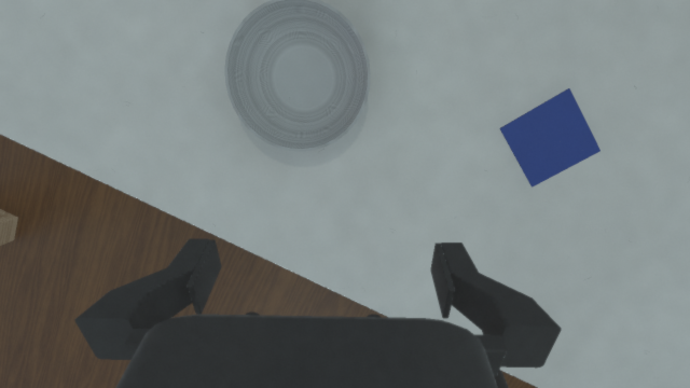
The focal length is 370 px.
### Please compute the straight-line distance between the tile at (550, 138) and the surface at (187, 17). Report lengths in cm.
41.8 cm

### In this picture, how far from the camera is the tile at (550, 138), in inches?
15.7 in

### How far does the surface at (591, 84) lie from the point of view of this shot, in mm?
381 mm

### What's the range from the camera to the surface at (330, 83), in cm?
40.4 cm

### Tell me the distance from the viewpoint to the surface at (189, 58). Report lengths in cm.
41.7 cm

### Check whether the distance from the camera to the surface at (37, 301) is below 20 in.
no

